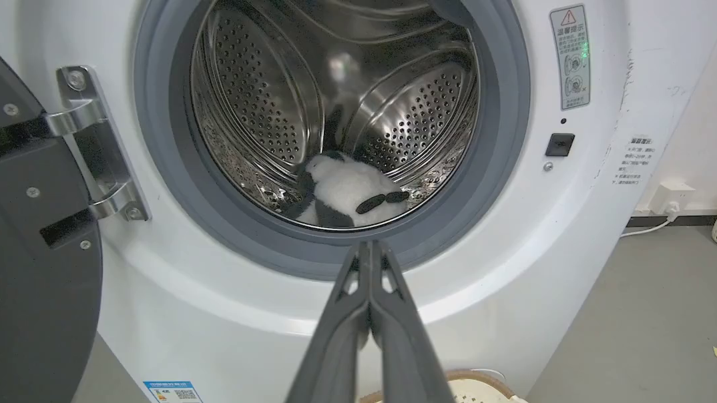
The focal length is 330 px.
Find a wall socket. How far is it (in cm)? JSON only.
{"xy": [673, 191], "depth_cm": 92.5}
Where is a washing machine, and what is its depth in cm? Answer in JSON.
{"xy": [507, 101], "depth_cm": 27.4}
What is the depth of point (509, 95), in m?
0.271
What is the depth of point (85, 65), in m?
0.245
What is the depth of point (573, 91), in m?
0.274
